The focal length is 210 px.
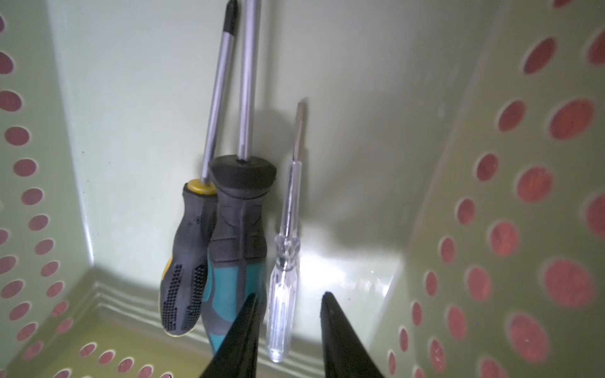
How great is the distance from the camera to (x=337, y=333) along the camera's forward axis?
70 millimetres

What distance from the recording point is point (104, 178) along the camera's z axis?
0.396 feet

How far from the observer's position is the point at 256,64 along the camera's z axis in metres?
0.088

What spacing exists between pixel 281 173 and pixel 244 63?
4.6 cm

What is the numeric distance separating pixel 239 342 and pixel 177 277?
58mm

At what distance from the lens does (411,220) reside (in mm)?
99

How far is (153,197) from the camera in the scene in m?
0.119

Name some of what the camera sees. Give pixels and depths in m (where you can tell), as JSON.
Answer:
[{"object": "teal-handled screwdriver", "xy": [236, 235], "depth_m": 0.088}, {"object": "yellow-and-black screwdriver", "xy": [188, 248], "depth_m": 0.104}, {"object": "bin", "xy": [359, 131], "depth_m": 0.090}, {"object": "clear screwdriver", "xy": [286, 248]}]

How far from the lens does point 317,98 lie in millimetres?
89

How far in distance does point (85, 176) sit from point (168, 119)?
6.7cm

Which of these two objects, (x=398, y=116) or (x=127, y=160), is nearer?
(x=398, y=116)

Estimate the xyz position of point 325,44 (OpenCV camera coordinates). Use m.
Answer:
(0.013, -0.051, 0.083)

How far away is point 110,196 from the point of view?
12.4 centimetres

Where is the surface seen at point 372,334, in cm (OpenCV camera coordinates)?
(4.6, 8.1, 12.2)

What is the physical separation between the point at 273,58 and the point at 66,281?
0.179 meters

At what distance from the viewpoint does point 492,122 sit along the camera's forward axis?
0.070 metres

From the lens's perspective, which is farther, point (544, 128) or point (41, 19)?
point (41, 19)
